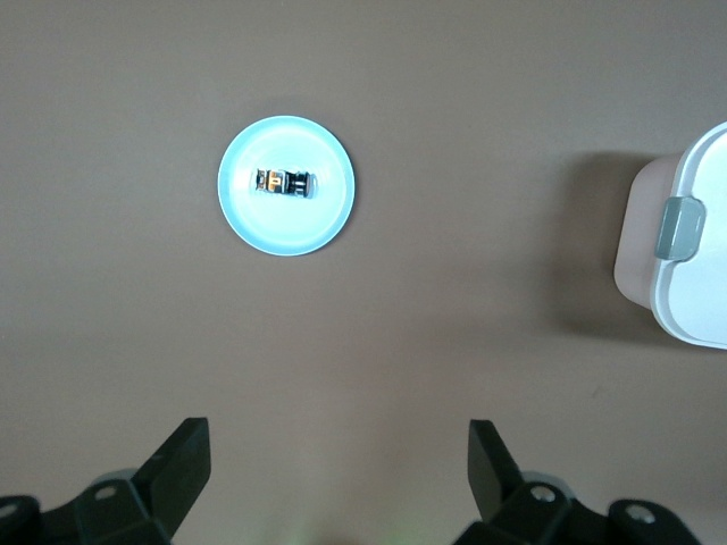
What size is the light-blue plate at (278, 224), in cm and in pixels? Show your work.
Real size ~ 18.3 cm
Edge pixels: (286, 116), (286, 254)
Apparent size = 254 - 116 = 138 px
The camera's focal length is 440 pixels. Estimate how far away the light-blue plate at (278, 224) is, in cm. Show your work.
Distance from the camera = focal length * real size / apparent size = 440 * 18.3 / 138 = 58.3 cm
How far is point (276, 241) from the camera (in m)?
0.608
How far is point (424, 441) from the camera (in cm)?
65.6
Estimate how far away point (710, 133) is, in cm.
44.0
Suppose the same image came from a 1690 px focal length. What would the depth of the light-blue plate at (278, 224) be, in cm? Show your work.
Distance from the camera = focal length * real size / apparent size = 1690 * 18.3 / 138 = 224.1 cm
